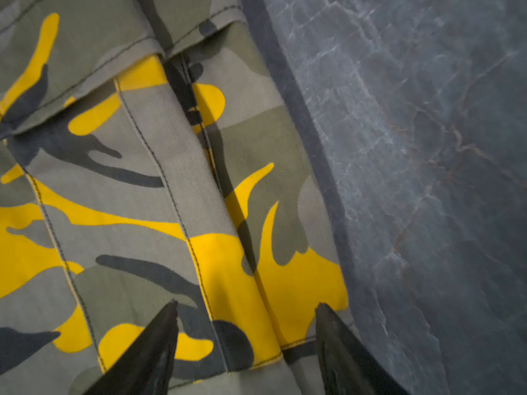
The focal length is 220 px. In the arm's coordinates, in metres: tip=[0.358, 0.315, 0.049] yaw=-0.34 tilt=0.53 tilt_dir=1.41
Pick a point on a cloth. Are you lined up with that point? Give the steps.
Cloth: pixel (124, 190)
Where the gripper would land: (245, 299)
Gap right in the image: about -0.066 m
Gap up in the image: about 0.052 m
Image right, in the arm's axes = (cos(yaw), sin(yaw)) = (cos(-0.34), sin(-0.34)) = (0.943, -0.333)
Image up, in the arm's axes = (-sin(yaw), cos(yaw)) = (0.333, 0.943)
Move = gap right * image right + gap up * image up = -0.066 * (0.943, -0.333) + 0.052 * (0.333, 0.943) = (-0.045, 0.071) m
New position = tip + move = (0.358, 0.315) + (-0.045, 0.071) = (0.313, 0.386) m
Length of the move = sqrt((-0.045)^2 + 0.071^2) = 0.084 m
Lined up (within 0.02 m)? 0.084 >= 0.02, so no
